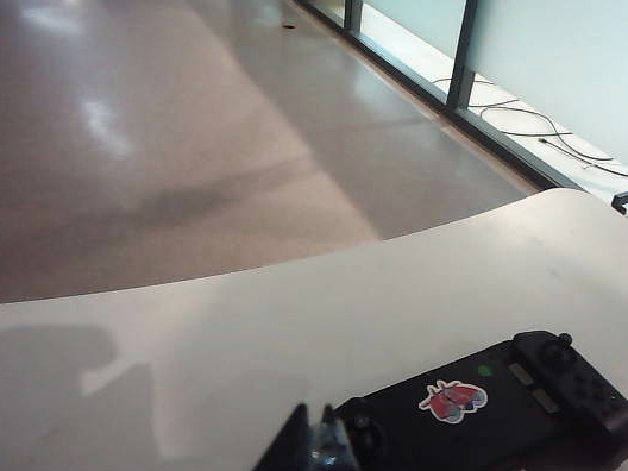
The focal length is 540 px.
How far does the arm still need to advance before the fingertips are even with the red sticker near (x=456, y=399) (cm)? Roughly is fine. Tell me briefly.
21 cm along the approach axis.
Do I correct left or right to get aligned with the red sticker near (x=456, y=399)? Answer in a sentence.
The answer is right.
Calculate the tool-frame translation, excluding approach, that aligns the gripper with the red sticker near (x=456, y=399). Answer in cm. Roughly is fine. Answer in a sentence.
You'd move 7 cm right and 22 cm down.
